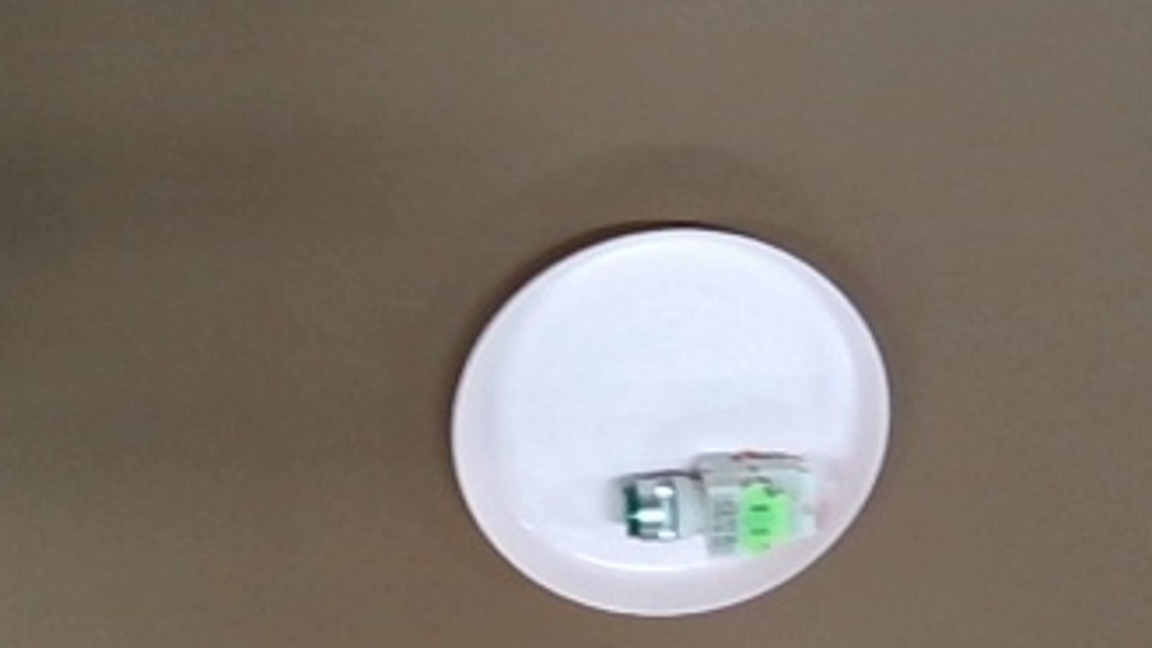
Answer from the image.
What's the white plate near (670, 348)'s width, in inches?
about 7.4in
